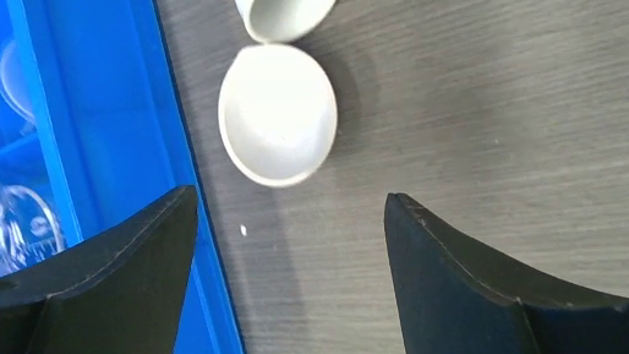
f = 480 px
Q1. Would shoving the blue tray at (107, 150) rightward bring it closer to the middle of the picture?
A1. yes

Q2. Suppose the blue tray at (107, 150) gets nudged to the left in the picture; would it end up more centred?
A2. no

